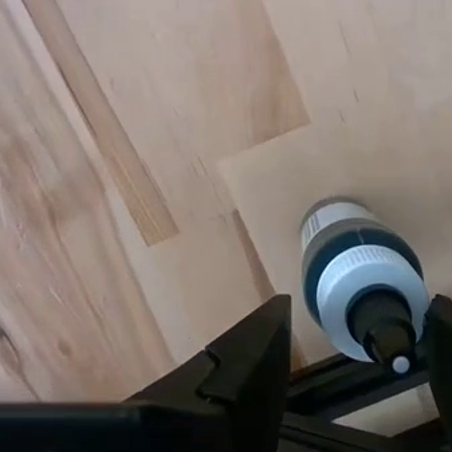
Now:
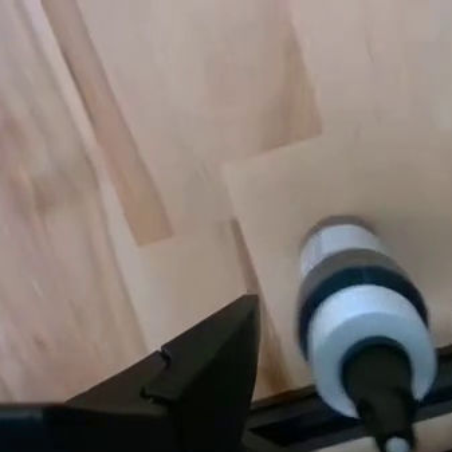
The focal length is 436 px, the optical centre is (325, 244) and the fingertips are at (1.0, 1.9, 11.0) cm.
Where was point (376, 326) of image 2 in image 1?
[373, 276]
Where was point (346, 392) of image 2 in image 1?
[354, 337]
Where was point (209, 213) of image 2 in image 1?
[211, 208]
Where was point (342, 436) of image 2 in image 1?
[370, 399]
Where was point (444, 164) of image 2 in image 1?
[424, 139]
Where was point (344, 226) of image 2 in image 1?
[336, 204]
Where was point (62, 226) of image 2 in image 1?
[74, 235]
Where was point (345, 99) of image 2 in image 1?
[327, 88]
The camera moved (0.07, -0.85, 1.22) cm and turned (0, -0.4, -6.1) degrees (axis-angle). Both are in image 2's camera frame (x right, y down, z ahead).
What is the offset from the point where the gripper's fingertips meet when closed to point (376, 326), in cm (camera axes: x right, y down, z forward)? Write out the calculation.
Same point in image 1: (373, 276)
Lens distortion: small
With the camera's turn undone = (373, 276) rotated by (0, 0.4, 6.1) degrees = (372, 281)
Disparity in y = 281 - 326 = -45 px
Pixels from centre = 281 - 244 = 37 px
Depth = (focal length * move down - pixels from centre * move ahead) / disparity = (436 * (-0.85) - 37 * 1.22) / (-45) = (-370.6 - 45.14) / (-45) = -415.74 / (-45) = 9.2 cm
Right of the camera = (x - centre x) * depth / focal length = (376 - 325) * 9.2 / 436 = 1.1 cm
Down from the camera = (y - centre y) * depth / focal length = (326 - 244) * 9.2 / 436 = 1.7 cm
Offset = (right, down, depth) - fingertips = (1.1, 1.7, 9.2) - (1.0, 1.9, 11.0) = (0.1, -0.2, -1.8) cm
Between the fingers? yes
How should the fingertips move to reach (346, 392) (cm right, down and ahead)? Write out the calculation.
Same point in image 1: (354, 337)
Lens distortion: small
With the camera's turn undone = (354, 337) rotated by (0, 0.4, 6.1) degrees = (347, 340)
Disparity in y = 340 - 392 = -52 px
Pixels from centre = 340 - 244 = 96 px
Depth = (focal length * move down - pixels from centre * move ahead) / disparity = (436 * (-0.85) - 96 * 1.22) / (-52) = (-370.6 - 117.12) / (-52) = -487.72 / (-52) = 9.4 cm
Right of the camera = (x - centre x) * depth / focal length = (346 - 325) * 9.4 / 436 = 0.5 cm
Down from the camera = (y - centre y) * depth / focal length = (392 - 244) * 9.4 / 436 = 3.2 cm
Offset = (right, down, depth) - fingertips = (0.5, 3.2, 9.4) - (1.0, 1.9, 11.0) = (-0.5, 1.3, -1.6) cm
Between the fingers? yes
